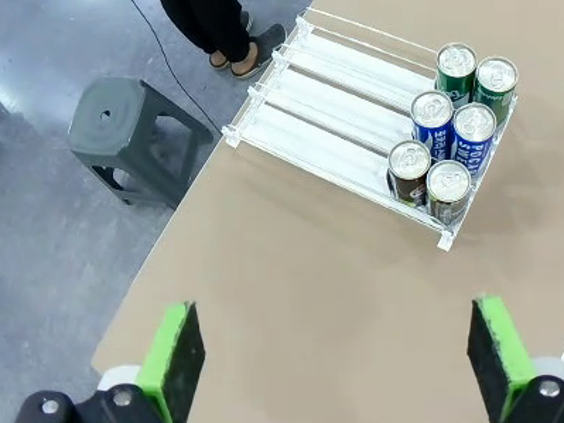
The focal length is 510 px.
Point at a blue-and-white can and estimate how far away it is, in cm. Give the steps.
Location: (430, 108)
Edge pixels: (414, 125), (451, 125)
Size in the image = 451 - 414 = 37 px
Real size ≈ 4.4 cm
Distance from the camera = focal length · real size / size in the image = 510 · 4.4 / 37 = 60.6 cm
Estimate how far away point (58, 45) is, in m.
2.219
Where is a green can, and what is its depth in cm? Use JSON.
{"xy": [496, 72], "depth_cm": 60.6}
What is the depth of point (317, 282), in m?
0.685
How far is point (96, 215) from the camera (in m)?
1.797
